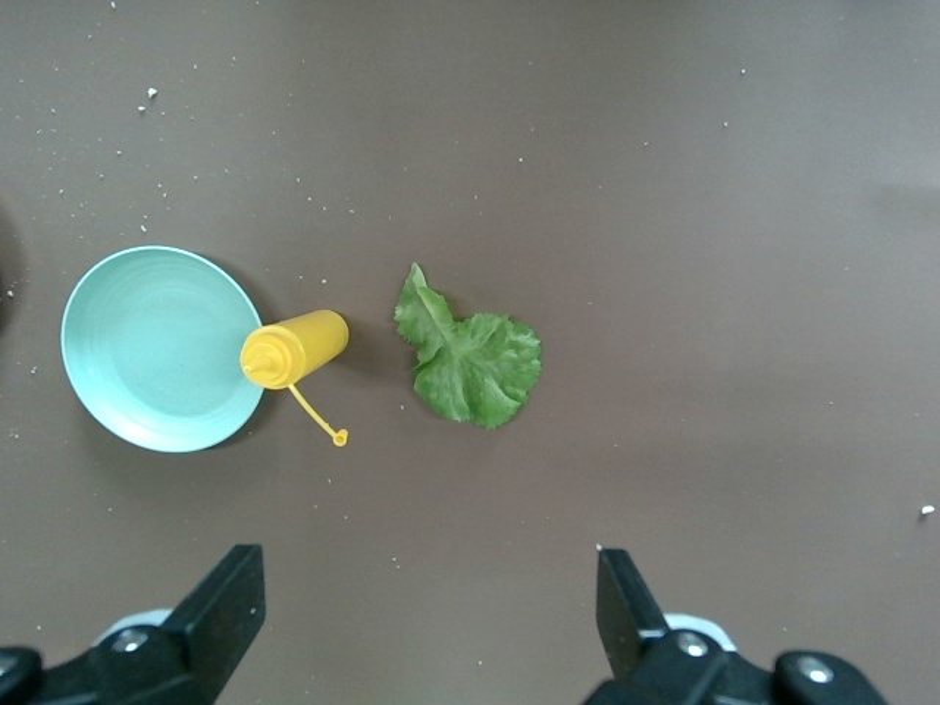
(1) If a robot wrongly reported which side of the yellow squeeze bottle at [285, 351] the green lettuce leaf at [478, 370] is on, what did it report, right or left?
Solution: left
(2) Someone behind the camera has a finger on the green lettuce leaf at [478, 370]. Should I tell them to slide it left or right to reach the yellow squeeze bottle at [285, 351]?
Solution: left
